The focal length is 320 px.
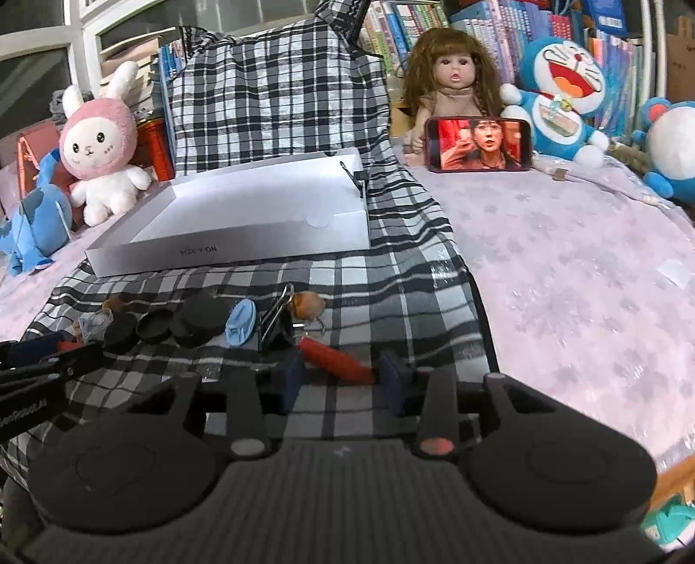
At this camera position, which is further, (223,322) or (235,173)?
(235,173)

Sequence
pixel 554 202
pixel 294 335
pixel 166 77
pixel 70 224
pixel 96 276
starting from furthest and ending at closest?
pixel 166 77, pixel 70 224, pixel 554 202, pixel 96 276, pixel 294 335

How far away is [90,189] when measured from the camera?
1.509 feet

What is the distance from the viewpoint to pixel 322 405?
154 millimetres

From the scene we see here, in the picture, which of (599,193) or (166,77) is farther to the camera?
(166,77)

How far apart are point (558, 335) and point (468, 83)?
0.42 m

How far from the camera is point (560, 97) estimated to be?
1.258ft

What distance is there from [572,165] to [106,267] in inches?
25.05

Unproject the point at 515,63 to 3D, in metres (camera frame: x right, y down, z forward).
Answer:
(0.345, -0.427, 0.477)

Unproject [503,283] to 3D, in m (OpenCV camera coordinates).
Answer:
(0.115, 0.005, 0.214)

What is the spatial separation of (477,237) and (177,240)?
26.6 cm

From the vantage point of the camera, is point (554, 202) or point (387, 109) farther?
point (387, 109)

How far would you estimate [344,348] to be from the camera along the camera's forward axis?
0.597 ft

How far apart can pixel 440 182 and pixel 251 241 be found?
25.7 cm

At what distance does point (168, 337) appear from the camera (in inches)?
7.89

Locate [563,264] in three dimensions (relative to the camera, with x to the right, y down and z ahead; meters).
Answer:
(0.179, -0.009, 0.220)

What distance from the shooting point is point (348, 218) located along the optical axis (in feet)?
0.82

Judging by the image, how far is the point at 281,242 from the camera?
26.0cm

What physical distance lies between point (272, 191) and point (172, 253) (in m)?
0.17

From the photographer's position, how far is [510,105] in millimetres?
416

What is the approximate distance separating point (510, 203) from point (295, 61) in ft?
1.39

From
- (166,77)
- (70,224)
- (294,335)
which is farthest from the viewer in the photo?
(166,77)

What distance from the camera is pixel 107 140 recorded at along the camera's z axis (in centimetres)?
41.5
